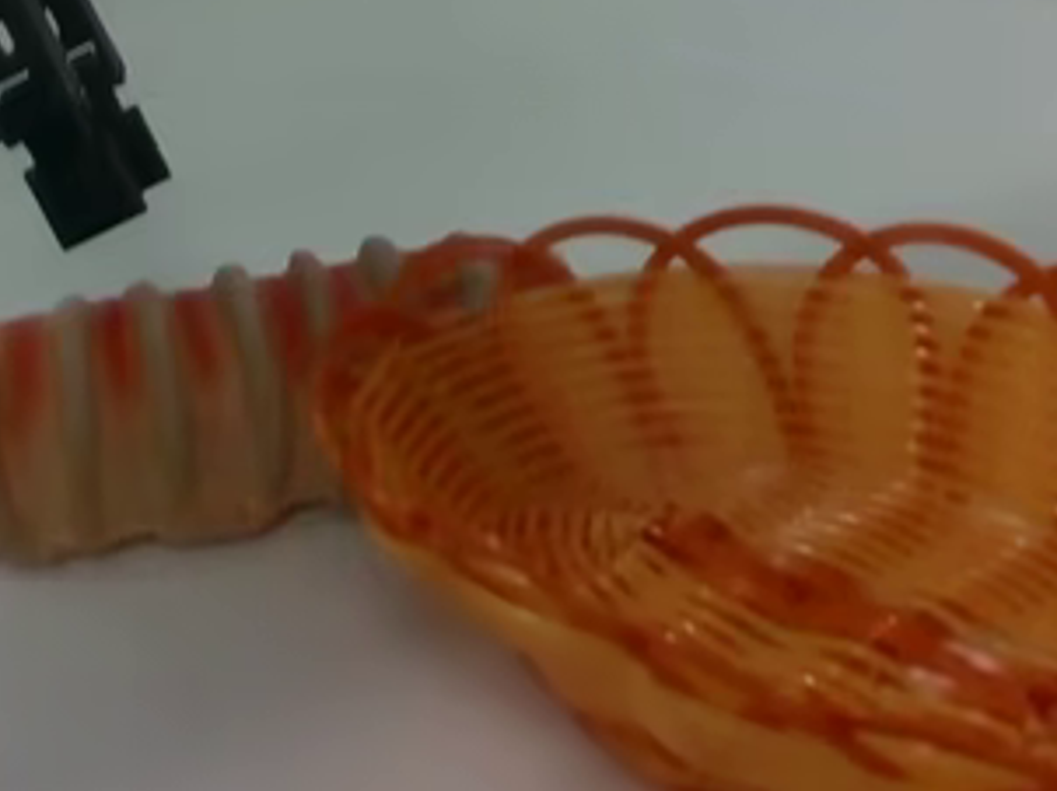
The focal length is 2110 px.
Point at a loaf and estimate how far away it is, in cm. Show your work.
Position in the image: (131, 386)
Endpoints: (123, 291), (172, 545)
Size in pixels = √((172 - 123)² + (545 - 291)²) = 259 px
Physical size ≈ 5.1 cm
Depth = focal length · physical size / size in pixels = 2110 · 5.1 / 259 = 41.5 cm
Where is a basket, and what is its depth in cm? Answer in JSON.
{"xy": [792, 477], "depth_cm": 39.5}
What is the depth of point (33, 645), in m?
0.40
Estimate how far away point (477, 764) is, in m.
0.35
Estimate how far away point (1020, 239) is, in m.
0.51
